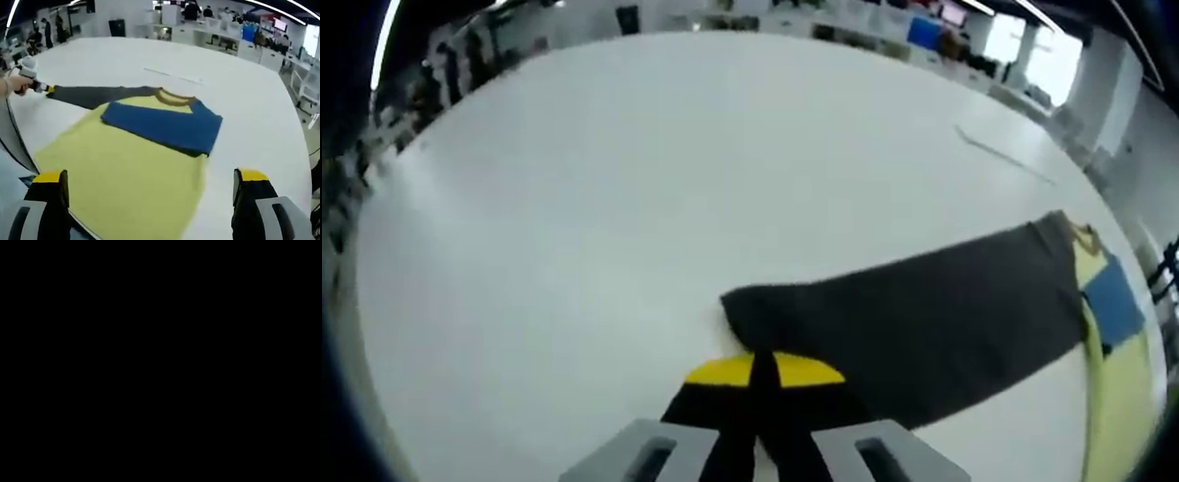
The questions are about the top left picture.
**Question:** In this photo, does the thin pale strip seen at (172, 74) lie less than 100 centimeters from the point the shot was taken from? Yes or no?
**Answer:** Yes

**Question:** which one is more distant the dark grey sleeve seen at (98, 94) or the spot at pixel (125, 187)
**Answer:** The dark grey sleeve seen at (98, 94)

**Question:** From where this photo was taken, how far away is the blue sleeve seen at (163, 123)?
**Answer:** Roughly 36.7 centimeters

